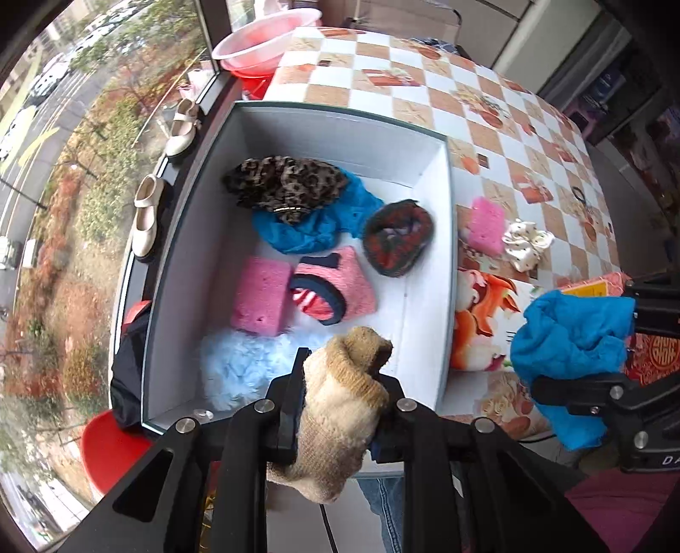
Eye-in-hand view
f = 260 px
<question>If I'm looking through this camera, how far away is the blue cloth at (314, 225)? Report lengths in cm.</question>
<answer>25.3 cm</answer>
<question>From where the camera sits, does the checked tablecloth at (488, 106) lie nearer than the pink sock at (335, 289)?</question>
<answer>no</answer>
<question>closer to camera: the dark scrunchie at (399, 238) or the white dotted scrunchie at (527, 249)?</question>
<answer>the dark scrunchie</answer>
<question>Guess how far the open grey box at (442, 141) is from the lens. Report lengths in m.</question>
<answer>0.200 m</answer>
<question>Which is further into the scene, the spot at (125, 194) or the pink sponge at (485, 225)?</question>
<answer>the spot at (125, 194)</answer>
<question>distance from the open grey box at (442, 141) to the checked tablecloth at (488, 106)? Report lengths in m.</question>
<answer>0.323 m</answer>
